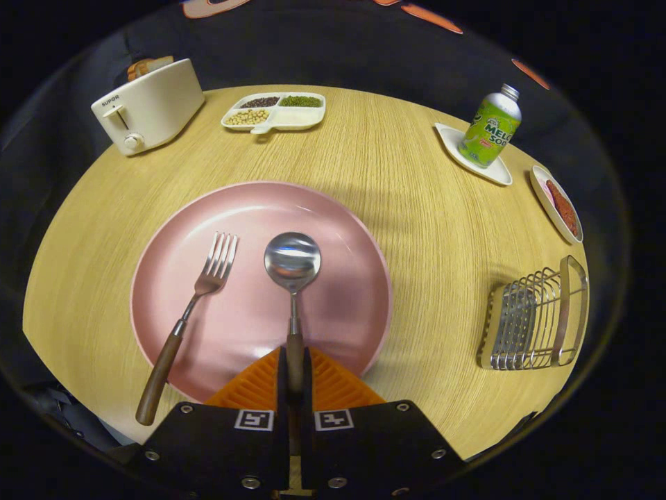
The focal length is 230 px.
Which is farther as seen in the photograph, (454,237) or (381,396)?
(454,237)

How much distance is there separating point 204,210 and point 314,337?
0.159 metres

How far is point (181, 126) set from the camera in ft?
0.873

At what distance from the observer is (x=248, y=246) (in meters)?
0.186

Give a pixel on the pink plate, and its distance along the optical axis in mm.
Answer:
[331, 223], 193 mm

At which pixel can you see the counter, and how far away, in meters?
[401,160], 0.270 meters

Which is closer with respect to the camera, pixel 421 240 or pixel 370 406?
pixel 370 406

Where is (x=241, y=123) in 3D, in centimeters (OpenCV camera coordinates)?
(-12.6, -21.9, 27.0)

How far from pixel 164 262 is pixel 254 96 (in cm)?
38.6

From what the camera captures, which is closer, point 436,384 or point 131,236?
point 436,384

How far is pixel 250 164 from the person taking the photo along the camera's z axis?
9.65 inches

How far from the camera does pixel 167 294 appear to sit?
155 mm

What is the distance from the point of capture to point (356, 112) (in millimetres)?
326

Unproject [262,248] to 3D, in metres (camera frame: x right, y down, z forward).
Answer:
(-0.060, -0.002, 0.187)

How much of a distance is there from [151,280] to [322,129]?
308 millimetres

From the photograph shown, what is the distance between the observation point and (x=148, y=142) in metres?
0.230

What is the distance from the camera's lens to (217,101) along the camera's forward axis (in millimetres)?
344

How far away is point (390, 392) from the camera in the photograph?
0.489ft

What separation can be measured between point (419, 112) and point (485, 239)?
33.7cm
